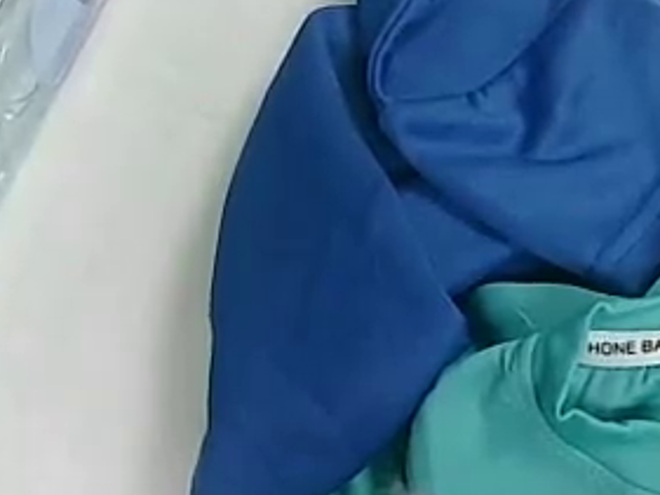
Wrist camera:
What's the depth to the blue shirt at (452, 188)?
A: 12.6 in
B: 20.0 in
A
Which is the more faraway one, the point at (567, 414) or the point at (214, 355)?
A: the point at (214, 355)
B: the point at (567, 414)
A
From the camera, how far is the point at (388, 465)?
A: 26.2 in
B: 13.0 in
C: 6.4 in
D: 3.2 in
B
